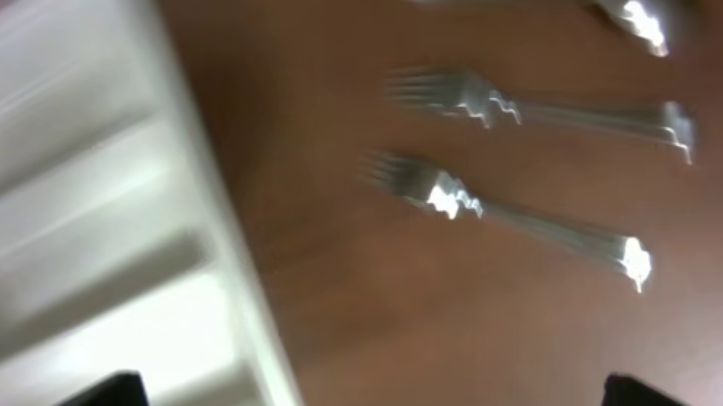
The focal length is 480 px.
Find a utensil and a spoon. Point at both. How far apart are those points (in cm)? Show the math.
Utensil: at (417, 180), depth ~ 31.1 cm
Spoon: at (646, 3), depth ~ 28.8 cm
Offset in the image plane ~ 17.5 cm
Depth offset = 31.1 - 28.8 = 2.3 cm
Straight-line distance = sqrt(offset in the image plane**2 + depth offset**2) = sqrt(17.5**2 + 2.3**2) = 17.7 cm
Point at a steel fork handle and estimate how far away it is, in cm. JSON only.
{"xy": [611, 247], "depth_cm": 29.0}
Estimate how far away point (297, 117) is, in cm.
32.7
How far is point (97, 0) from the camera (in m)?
0.317
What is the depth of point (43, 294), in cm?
35.9
